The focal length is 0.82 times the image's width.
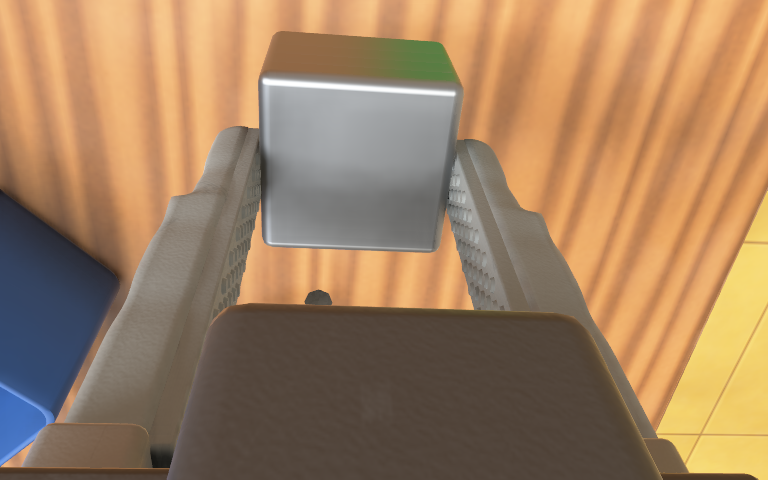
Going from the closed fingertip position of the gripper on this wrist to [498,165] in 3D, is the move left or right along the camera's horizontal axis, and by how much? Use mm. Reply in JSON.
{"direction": "right", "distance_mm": 35}

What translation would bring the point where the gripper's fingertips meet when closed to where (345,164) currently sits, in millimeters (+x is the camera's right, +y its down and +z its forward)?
(-2, 2, -13)

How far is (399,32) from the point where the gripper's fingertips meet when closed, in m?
0.141

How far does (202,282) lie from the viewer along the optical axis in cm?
10.5

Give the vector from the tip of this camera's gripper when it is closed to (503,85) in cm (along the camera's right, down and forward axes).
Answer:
(6.5, -5.4, 13.6)

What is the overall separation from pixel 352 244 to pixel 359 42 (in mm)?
53

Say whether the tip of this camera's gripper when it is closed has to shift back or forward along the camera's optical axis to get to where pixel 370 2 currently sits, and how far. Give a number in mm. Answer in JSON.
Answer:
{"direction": "forward", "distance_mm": 112}

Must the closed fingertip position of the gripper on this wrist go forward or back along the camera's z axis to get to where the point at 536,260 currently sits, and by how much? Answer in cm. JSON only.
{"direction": "back", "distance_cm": 5.0}

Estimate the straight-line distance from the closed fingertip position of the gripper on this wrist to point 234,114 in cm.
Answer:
15.6

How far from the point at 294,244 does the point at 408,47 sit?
0.197 ft

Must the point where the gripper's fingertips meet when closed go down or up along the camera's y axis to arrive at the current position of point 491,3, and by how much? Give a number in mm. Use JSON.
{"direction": "up", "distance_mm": 85}

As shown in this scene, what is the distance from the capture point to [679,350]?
40.6 cm

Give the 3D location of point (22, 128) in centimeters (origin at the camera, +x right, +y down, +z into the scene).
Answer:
(-17.3, -5.3, 30.2)

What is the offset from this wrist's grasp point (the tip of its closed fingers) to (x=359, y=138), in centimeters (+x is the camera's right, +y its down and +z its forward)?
(0.2, -0.4, -1.7)

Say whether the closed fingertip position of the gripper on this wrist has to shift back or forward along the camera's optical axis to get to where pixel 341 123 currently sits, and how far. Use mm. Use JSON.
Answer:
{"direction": "back", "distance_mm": 19}

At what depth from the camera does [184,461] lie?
0.124 feet

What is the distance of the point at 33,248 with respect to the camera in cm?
30.9

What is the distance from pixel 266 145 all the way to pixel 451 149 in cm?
4.5

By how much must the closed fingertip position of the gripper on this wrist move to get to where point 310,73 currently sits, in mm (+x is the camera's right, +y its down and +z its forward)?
(-9, -17, -24)

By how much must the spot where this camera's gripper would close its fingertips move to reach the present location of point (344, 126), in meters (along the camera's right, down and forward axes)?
(-0.002, -0.006, -0.019)
